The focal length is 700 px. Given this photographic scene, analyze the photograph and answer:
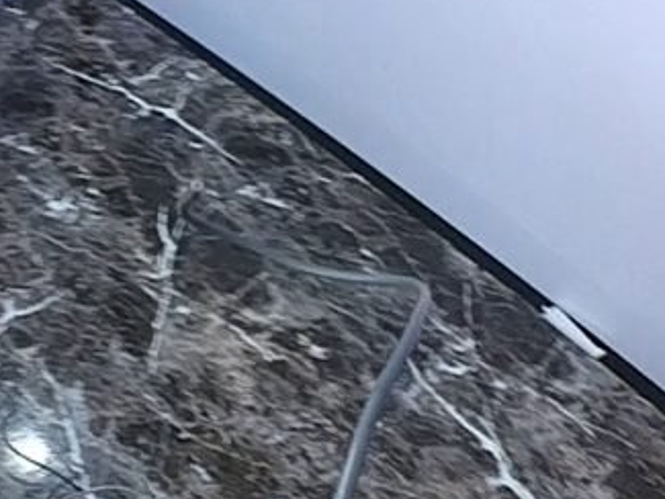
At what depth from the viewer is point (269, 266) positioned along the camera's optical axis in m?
0.577

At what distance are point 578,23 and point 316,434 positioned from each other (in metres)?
0.347

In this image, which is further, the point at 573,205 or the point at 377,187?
the point at 377,187

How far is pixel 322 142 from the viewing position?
69.0 cm

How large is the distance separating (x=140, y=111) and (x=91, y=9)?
22.4 centimetres

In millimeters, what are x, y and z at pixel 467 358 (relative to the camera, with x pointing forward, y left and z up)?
(543, -106, -86)

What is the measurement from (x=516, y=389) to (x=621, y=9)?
29.4cm

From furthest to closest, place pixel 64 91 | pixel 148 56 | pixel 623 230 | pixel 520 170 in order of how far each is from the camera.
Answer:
pixel 148 56 → pixel 64 91 → pixel 520 170 → pixel 623 230

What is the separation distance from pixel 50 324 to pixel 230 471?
0.183 meters

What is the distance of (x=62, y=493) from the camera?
0.426 meters

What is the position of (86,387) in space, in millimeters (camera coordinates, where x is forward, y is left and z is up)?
(481, 177, -101)

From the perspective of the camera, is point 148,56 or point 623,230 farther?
point 148,56

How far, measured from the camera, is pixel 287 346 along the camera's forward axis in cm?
52.9

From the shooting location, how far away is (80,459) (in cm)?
44.4

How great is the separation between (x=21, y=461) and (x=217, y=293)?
0.202 meters

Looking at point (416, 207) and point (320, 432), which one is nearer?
point (320, 432)

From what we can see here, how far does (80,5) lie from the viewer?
0.809m

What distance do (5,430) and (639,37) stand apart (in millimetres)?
518

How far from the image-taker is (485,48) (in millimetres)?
533

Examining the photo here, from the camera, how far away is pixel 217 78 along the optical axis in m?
0.736

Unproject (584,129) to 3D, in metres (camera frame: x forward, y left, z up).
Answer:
(0.507, -0.192, 0.090)

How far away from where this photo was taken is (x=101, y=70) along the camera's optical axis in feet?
2.371

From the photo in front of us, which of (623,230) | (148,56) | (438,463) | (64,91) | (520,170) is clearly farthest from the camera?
(148,56)
